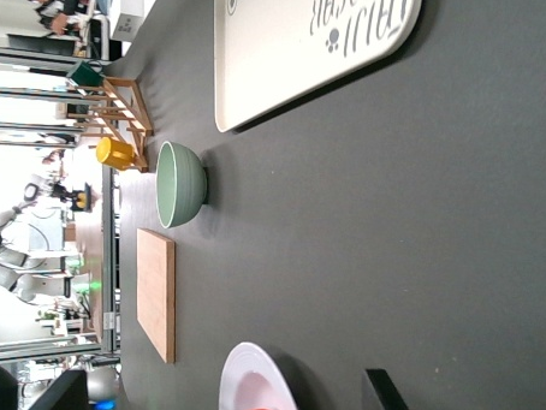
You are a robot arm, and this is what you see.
**Question:** Let me know the depth of the plate located at (251,372). (Unit: centimeters)
**Answer:** 47.8

**Question:** For the surface at (472,314) and the surface at (377,408), whose distance to the camera is larger?
**Answer:** surface at (472,314)

**Question:** Give the depth of the surface at (212,27) relative to the camera. (Unit: centimeters)
**Answer:** 68.3

**Question:** Compute the norm of the vector from the surface at (539,374) to the plate located at (251,372). (Unit: centimeters)
**Answer:** 30.3

**Question:** Is the surface at (539,374) less than 50 centimetres from the camera? True or false?
**Answer:** True.

**Question:** Which lies at a shorter distance from the camera: the surface at (529,403) or the surface at (315,198)?
**Answer:** surface at (529,403)

**Question:** how far away is the surface at (410,268) from the camera in this shot
(Unit: centimeters)
**Answer:** 31.5

